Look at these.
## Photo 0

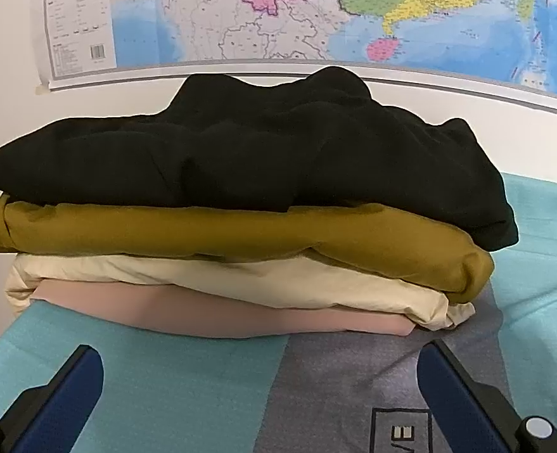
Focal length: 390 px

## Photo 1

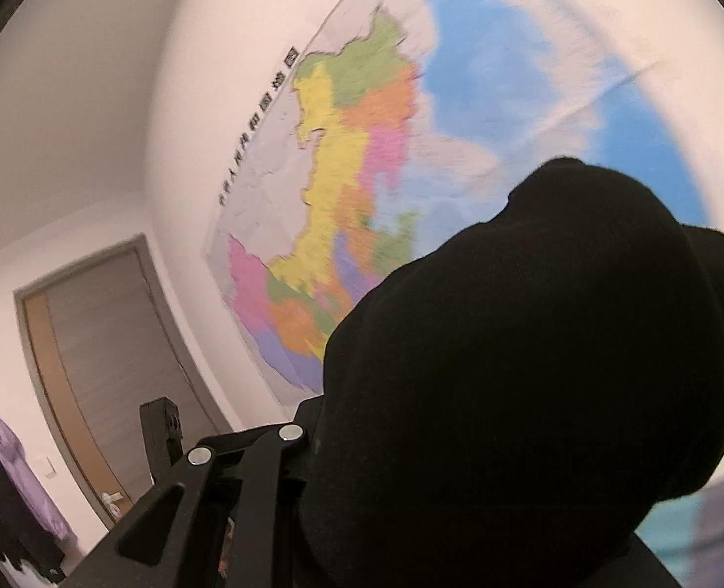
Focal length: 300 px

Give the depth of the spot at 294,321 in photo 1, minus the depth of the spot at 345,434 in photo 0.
341 mm
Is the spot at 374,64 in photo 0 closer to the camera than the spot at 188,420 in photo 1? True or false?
true
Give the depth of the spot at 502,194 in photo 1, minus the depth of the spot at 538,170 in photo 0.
-178 mm
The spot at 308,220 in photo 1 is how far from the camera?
403 mm
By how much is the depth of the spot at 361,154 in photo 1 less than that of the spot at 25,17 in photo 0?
141 mm
